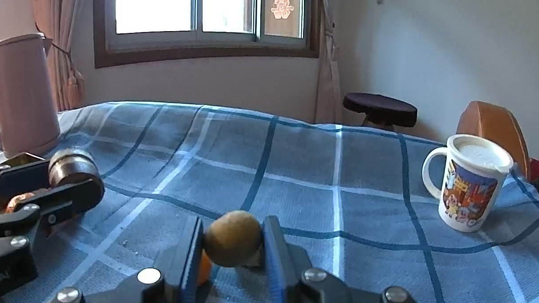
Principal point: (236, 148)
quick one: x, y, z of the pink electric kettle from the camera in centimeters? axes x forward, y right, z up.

(37.2, -38.9, 11.6)

